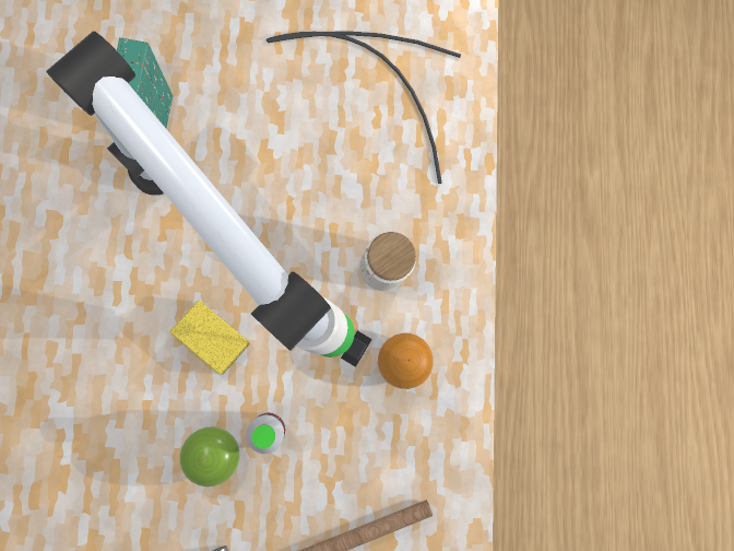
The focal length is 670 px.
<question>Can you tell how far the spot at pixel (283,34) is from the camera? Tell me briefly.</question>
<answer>From the viewpoint of this photo, the spot at pixel (283,34) is 108.2 centimeters away.</answer>
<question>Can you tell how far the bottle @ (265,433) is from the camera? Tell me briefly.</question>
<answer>From the viewpoint of this photo, the bottle @ (265,433) is 87.7 centimeters away.</answer>
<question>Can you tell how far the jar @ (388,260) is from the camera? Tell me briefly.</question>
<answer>From the viewpoint of this photo, the jar @ (388,260) is 93.5 centimeters away.</answer>
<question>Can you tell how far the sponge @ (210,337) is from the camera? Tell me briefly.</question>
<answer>From the viewpoint of this photo, the sponge @ (210,337) is 97.2 centimeters away.</answer>
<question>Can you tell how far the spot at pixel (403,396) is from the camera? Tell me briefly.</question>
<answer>From the viewpoint of this photo, the spot at pixel (403,396) is 101.9 centimeters away.</answer>
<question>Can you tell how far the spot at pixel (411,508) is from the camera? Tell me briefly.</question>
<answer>From the viewpoint of this photo, the spot at pixel (411,508) is 97.6 centimeters away.</answer>
